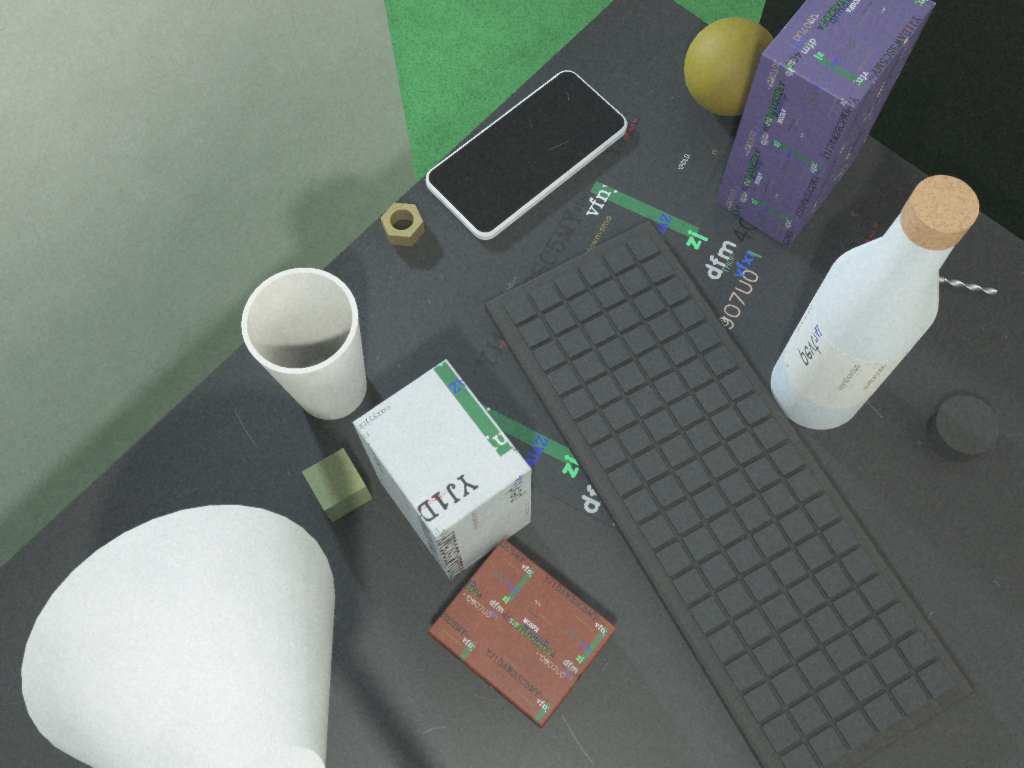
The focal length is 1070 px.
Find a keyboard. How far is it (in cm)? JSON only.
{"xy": [726, 509], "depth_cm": 65.6}
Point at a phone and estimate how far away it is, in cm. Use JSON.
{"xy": [526, 154], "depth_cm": 75.7}
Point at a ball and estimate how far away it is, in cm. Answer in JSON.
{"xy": [725, 64], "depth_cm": 72.1}
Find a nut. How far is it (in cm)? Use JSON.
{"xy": [398, 215], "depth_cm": 74.3}
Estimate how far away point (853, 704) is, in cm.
61.1
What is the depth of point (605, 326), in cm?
69.8
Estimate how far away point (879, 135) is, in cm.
116.7
